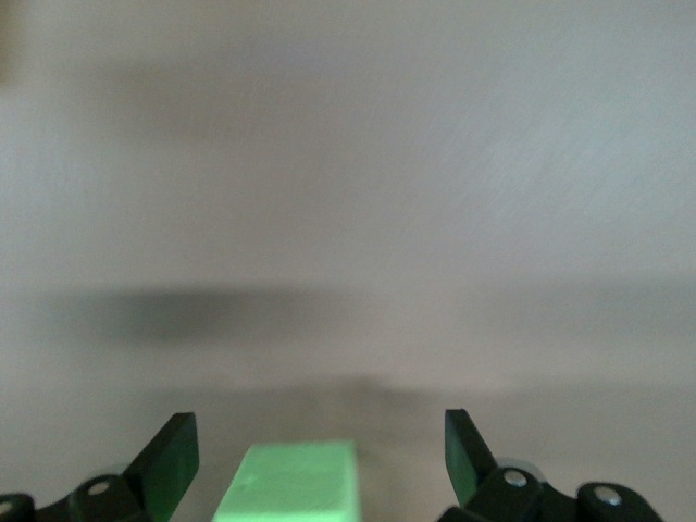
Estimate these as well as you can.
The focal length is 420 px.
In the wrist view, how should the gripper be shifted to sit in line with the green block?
Left by 0.020 metres; down by 0.050 metres
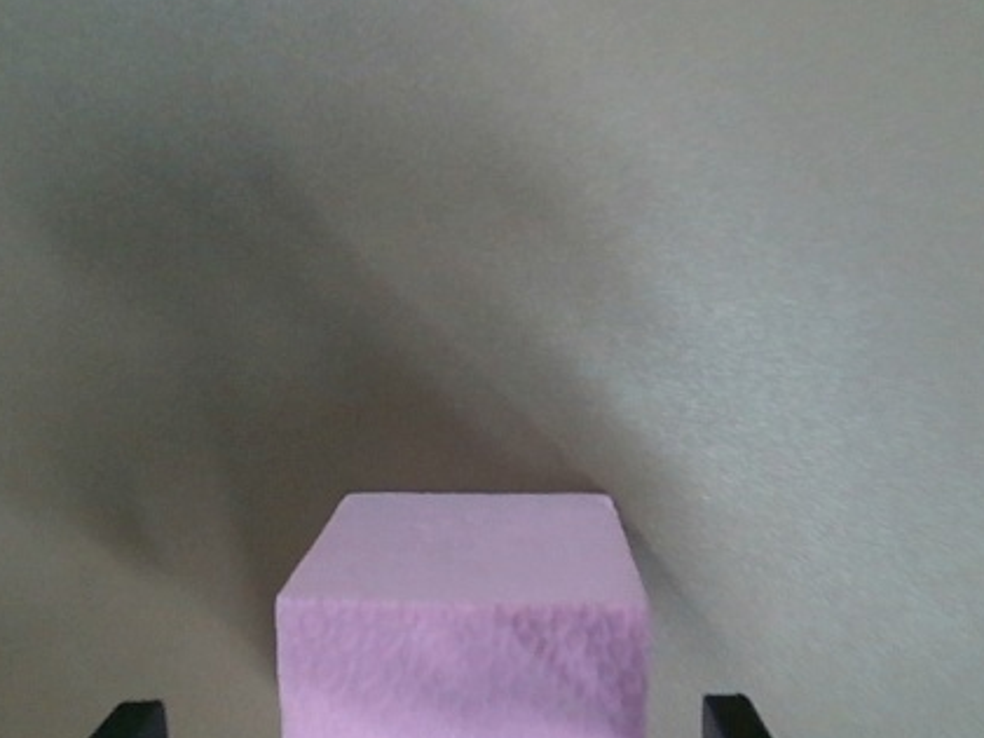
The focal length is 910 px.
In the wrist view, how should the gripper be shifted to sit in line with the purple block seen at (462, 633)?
Right by 0.005 metres; up by 0.025 metres
